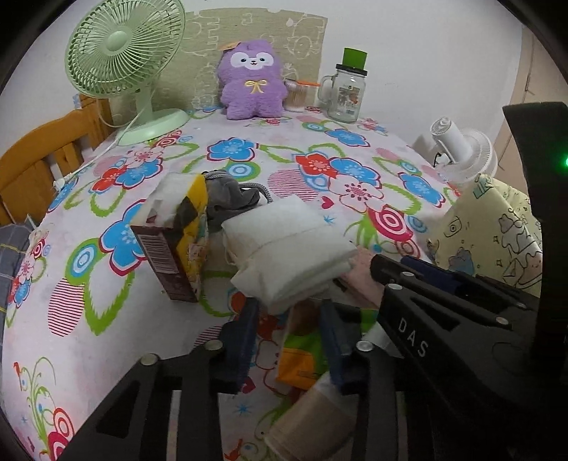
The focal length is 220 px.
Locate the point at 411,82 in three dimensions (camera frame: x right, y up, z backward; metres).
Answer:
(0.415, 0.550, -0.475)

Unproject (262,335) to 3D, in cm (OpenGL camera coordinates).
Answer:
(-1.5, -5.6, -13.1)

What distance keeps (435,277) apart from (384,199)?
0.143m

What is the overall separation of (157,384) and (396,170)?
374 mm

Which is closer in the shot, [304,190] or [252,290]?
[252,290]

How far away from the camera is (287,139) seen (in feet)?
1.063

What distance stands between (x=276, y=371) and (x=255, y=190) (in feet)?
0.454

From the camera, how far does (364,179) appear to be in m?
0.266

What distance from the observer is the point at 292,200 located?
17.7 cm

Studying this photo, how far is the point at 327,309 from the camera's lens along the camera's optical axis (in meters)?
0.106

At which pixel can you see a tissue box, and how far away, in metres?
[178,234], 0.098 metres

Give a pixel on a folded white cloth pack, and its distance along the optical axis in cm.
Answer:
(289, 246), 13.2 cm

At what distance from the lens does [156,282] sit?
145 millimetres

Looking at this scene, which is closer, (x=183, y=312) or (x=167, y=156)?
(x=183, y=312)

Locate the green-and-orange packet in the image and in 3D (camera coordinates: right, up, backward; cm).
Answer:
(302, 351), at (0.8, -5.4, -10.4)

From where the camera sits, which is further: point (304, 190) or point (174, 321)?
point (304, 190)

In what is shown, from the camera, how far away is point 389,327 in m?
0.083

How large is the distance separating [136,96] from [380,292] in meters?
0.517

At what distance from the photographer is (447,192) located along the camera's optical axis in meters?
0.295

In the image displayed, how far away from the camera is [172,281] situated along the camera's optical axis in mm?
117

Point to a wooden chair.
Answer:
[43,149]
